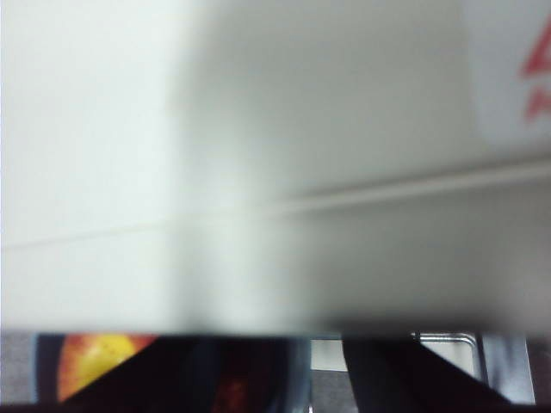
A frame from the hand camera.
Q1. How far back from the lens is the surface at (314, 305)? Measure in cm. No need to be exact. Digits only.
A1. 10

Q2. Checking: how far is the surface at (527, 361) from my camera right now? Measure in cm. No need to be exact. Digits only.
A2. 19

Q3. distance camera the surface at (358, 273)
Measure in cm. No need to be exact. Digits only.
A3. 10

